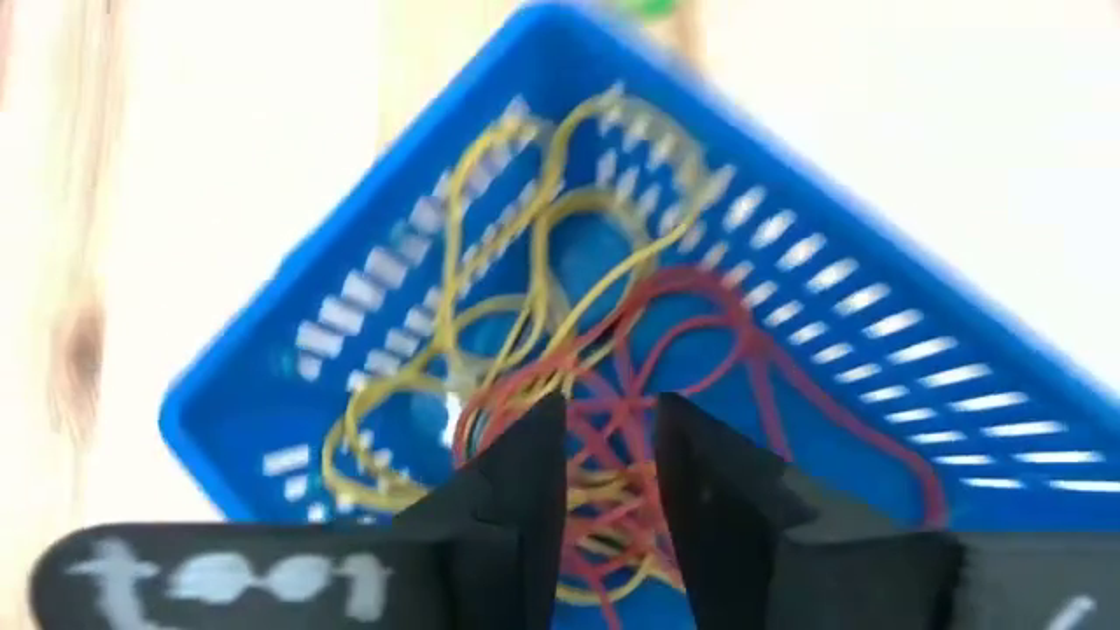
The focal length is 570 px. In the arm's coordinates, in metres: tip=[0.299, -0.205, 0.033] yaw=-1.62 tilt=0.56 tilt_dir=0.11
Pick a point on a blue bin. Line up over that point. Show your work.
Blue bin: at (923, 364)
Where the gripper would land: (617, 424)
Offset right in the picture ≈ 0.058 m
Offset up in the picture ≈ 0.010 m
Picture right, in the arm's axes = (cos(yaw), sin(yaw)) = (cos(-1.62), sin(-1.62)) = (-0.049, -0.999)
Picture up, in the arm's axes = (-sin(yaw), cos(yaw)) = (0.999, -0.049)
Move = offset right · picture right + offset up · picture up = 0.058 · (-0.049, -0.999) + 0.010 · (0.999, -0.049) = (0.007, -0.058) m
New position = tip + move = (0.299, -0.205) + (0.007, -0.058) = (0.306, -0.263) m
Length of the move = √(0.007² + (-0.058)²) = 0.058 m
Lined up before moving (within 0.02 m)? 0.058 ≥ 0.02, so no
